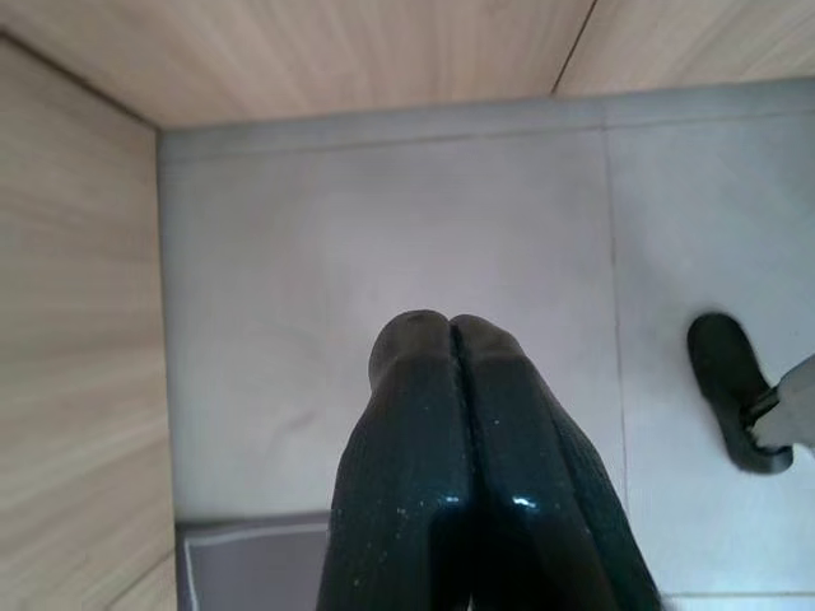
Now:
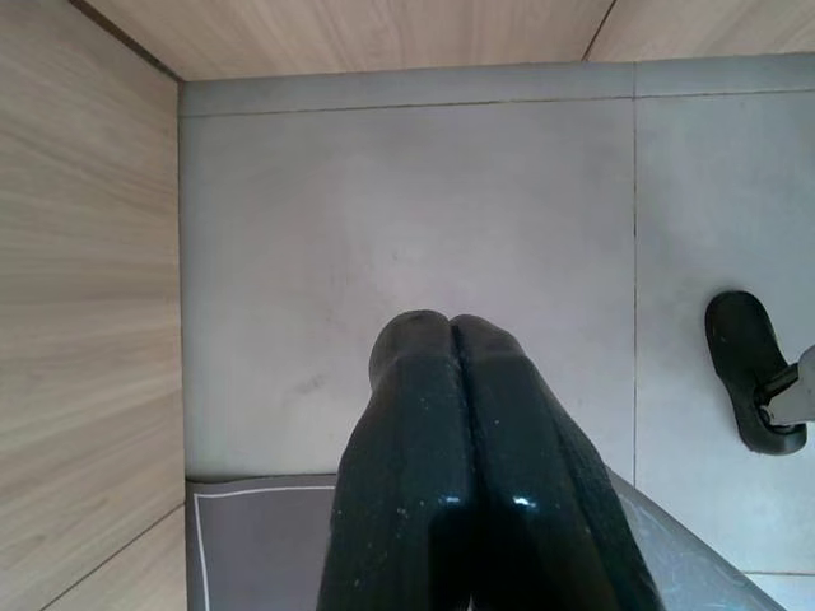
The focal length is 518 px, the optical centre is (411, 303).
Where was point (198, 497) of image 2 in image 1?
[189, 545]
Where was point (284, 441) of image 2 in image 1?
[274, 481]
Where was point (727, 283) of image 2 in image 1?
[708, 306]
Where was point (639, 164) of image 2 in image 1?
[613, 192]
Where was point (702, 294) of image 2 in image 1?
[683, 317]
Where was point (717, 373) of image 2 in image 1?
[703, 396]
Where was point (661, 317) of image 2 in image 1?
[643, 341]
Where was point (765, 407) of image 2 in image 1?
[751, 429]
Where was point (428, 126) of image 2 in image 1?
[404, 163]
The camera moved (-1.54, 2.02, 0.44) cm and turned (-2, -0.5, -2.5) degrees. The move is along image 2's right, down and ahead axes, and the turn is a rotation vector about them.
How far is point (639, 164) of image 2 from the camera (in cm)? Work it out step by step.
Match in image 1: (613, 192)
Lens distortion: small
Corrected for the turn = (613, 192) rotated by (2, 0.5, 2.5) degrees = (625, 182)
Disparity in y = 182 − 164 = 18 px
Pixels from centre = 182 − 303 = -121 px
Depth = (focal length × move down − pixels from centre × move ahead) / disparity = (518 × 2.02 − (-121) × 0.44) / 18 = (1046.36 − (-53.24)) / 18 = 1099.6 / 18 = 61.1 cm
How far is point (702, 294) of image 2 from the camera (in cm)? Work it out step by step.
Match in image 1: (683, 317)
Lens distortion: small
Corrected for the turn = (683, 317) rotated by (2, 0.5, 2.5) degrees = (688, 311)
Disparity in y = 311 − 294 = 17 px
Pixels from centre = 311 − 303 = 8 px
Depth = (focal length × move down − pixels from centre × move ahead) / disparity = (518 × 2.02 − 8 × 0.44) / 17 = (1046.36 − 3.52) / 17 = 1042.84 / 17 = 61.3 cm
